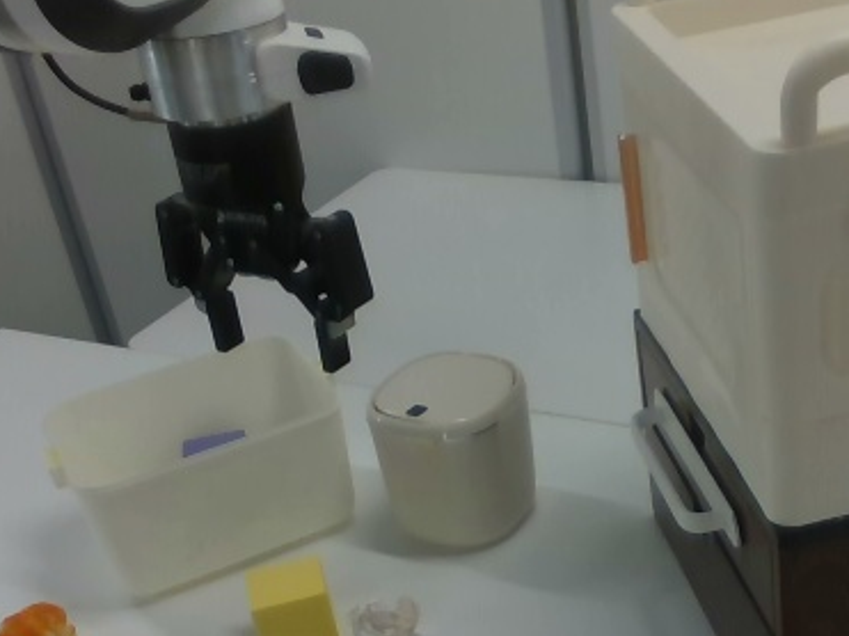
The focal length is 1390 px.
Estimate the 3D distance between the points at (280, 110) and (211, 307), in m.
0.144
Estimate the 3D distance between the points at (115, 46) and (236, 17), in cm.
8.4
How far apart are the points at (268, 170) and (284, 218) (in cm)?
3.1
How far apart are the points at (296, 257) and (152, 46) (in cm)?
15.1
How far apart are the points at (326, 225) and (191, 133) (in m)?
0.094
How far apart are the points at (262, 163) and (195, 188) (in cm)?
4.4
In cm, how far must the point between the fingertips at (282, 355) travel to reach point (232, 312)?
4.9
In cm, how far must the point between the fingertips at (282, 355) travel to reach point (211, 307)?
5.6
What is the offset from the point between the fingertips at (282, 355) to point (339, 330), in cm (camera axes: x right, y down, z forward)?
4.4, -1.2, -4.3
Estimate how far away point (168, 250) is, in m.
0.907
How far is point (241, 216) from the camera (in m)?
0.858
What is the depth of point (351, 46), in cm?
80.8
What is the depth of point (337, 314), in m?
0.864
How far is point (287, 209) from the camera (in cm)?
84.2
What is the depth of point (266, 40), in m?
0.788
